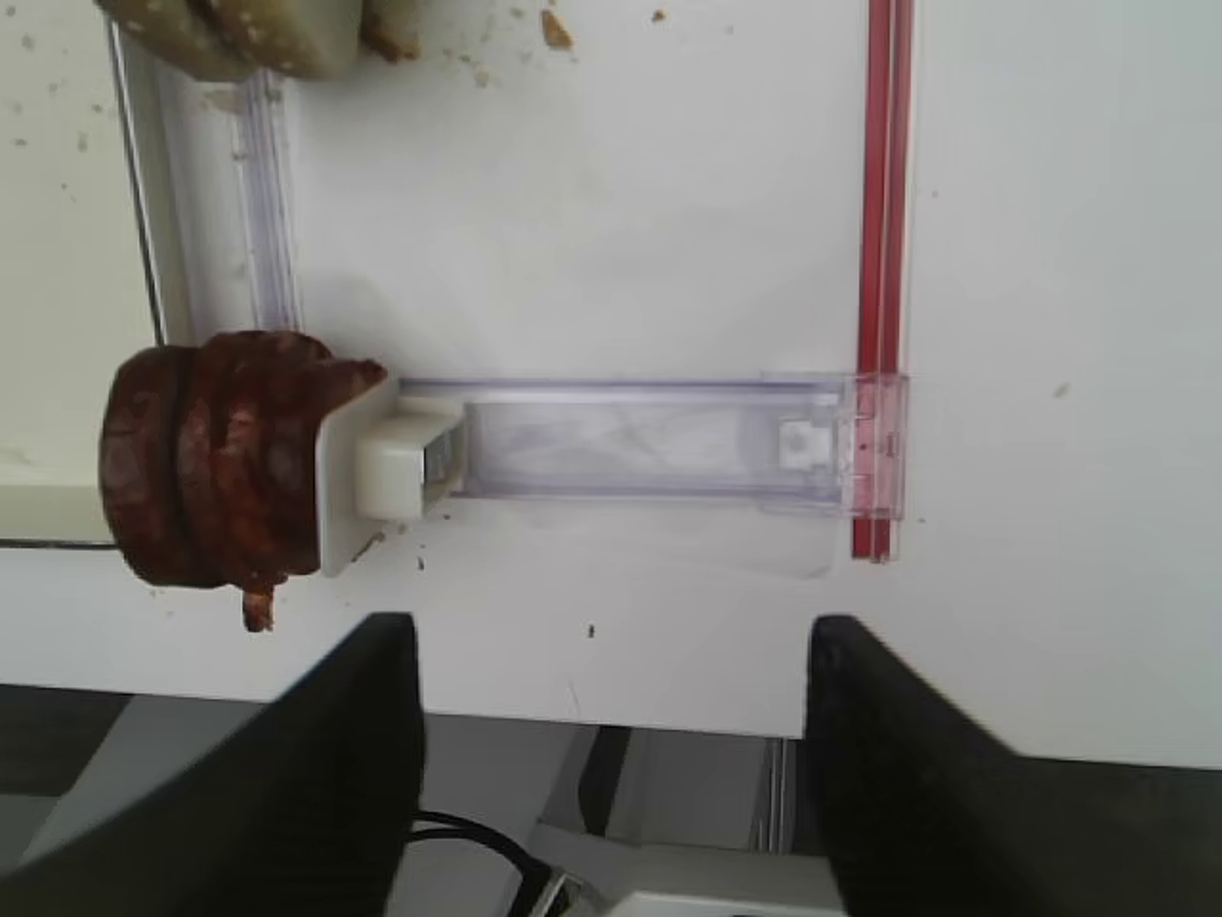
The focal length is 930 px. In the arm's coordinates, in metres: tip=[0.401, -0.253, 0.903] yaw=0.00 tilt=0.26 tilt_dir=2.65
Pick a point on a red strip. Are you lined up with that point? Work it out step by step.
Red strip: pixel (888, 65)
Spot straight below the gripper: (730, 426)
Offset right in the image ≈ 0.033 m
Offset up in the image ≈ 0.090 m
Image right, in the arm's axes = (cos(yaw), sin(yaw)) = (cos(0.00), sin(0.00)) = (1.000, 0.000)
Image up, in the arm's axes = (-sin(yaw), cos(yaw)) = (0.000, 1.000)
Move = offset right × image right + offset up × image up = 0.033 × (1.000, 0.000) + 0.090 × (0.000, 1.000) = (0.033, 0.090) m
Goal = tip + move = (0.401, -0.253) + (0.033, 0.090) = (0.434, -0.163) m
Distance to move = √(0.033² + 0.090²) = 0.096 m
Lined up (within 0.02 m)? 0.096 ≥ 0.02, so no
